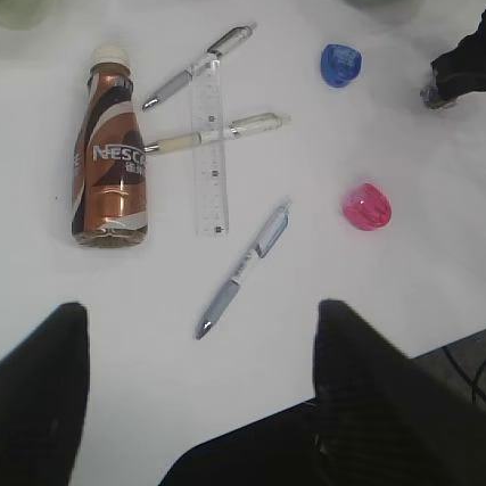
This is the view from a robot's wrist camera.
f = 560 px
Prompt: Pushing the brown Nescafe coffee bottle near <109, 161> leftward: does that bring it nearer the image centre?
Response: No.

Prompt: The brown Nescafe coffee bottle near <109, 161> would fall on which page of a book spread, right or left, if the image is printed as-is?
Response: Left.

